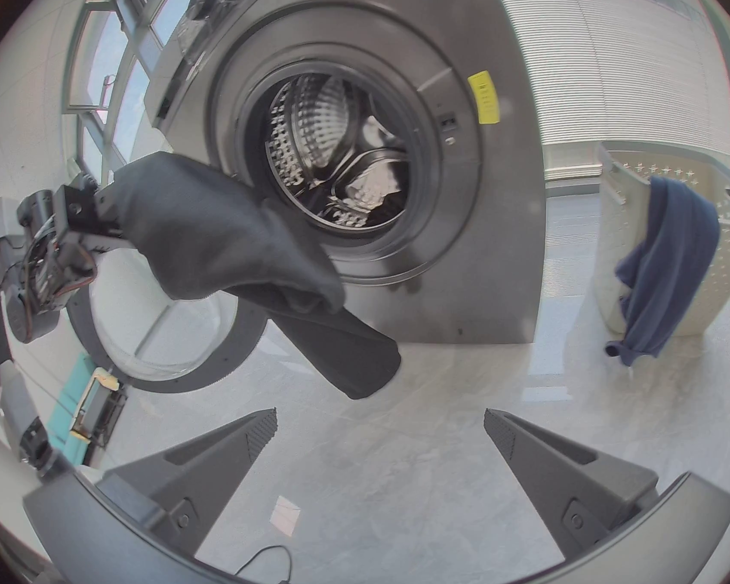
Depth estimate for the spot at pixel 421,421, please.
approx. 41.7 centimeters

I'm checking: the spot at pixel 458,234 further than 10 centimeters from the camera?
yes

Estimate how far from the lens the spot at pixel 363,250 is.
approx. 39.6 centimeters

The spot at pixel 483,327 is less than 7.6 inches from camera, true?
no

